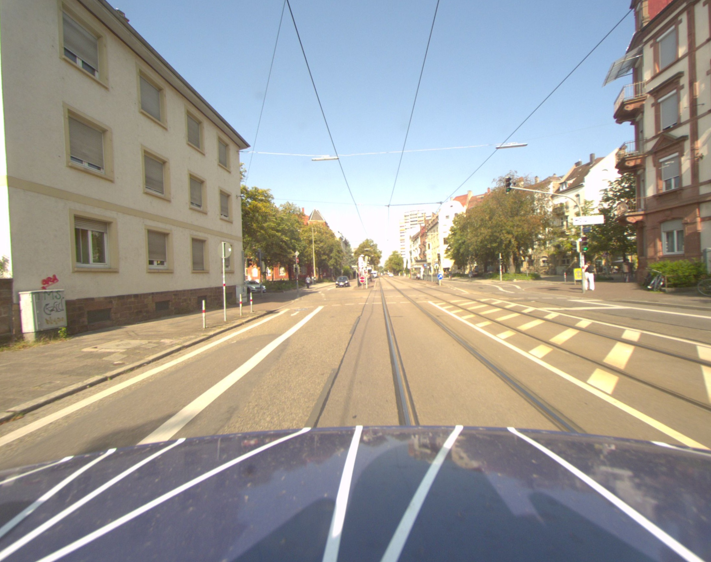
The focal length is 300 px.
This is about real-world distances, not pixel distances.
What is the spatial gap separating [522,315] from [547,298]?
22.2ft

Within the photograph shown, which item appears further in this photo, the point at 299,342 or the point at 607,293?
the point at 607,293

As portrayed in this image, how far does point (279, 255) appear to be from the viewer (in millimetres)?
38351

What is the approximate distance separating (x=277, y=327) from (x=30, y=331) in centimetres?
593

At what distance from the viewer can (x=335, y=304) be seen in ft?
55.0

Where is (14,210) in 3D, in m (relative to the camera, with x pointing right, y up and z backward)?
(-8.20, 1.69, -7.24)

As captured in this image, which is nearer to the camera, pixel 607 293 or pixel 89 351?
pixel 89 351

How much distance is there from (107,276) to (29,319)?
2624 mm

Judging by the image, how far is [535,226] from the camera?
123 feet

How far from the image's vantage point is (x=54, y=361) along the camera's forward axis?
639cm

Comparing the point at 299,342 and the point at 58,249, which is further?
the point at 58,249

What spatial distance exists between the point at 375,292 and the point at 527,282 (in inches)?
632

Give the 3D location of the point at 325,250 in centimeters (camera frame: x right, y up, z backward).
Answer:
(-665, 689, -6658)

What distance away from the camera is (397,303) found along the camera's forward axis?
15.7 meters

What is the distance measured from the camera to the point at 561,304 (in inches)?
494

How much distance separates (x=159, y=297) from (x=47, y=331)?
14.2 ft

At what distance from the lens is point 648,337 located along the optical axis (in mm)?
6337

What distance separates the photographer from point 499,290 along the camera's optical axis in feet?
69.9

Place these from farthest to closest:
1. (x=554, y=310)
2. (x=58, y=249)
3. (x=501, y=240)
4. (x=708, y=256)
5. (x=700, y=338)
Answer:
(x=501, y=240) > (x=708, y=256) > (x=554, y=310) > (x=58, y=249) > (x=700, y=338)

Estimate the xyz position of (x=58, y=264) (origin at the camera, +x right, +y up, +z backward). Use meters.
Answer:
(-8.10, 0.46, -8.21)

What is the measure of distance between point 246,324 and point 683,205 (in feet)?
77.6

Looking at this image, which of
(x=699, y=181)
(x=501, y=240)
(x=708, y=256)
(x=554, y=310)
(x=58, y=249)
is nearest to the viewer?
(x=58, y=249)

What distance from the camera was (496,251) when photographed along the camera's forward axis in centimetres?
3672
